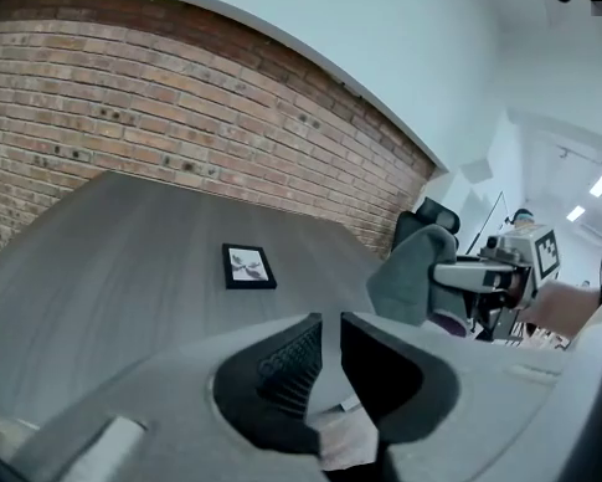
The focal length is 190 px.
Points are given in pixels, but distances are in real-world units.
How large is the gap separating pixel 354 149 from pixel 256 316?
36.11 inches

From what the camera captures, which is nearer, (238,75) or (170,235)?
(170,235)

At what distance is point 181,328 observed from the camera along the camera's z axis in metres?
0.290

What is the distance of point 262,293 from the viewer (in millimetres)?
431

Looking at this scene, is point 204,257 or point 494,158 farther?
point 494,158

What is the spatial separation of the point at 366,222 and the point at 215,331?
44.98 inches

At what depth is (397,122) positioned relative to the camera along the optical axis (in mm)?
795

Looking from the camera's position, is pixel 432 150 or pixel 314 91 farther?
pixel 432 150

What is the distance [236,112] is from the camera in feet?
2.129

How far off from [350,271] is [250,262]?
35.9cm

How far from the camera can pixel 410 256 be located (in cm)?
20.0

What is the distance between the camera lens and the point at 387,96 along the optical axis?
0.653m

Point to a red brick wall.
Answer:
(128, 118)

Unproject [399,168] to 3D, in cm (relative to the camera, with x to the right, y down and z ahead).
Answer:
(64.9, -48.7, 108.4)

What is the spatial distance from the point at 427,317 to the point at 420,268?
61mm

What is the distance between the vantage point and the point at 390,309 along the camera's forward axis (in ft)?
0.681

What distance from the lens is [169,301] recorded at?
1.050 ft

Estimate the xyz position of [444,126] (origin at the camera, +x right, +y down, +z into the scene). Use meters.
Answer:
(0.902, -0.733, 0.845)
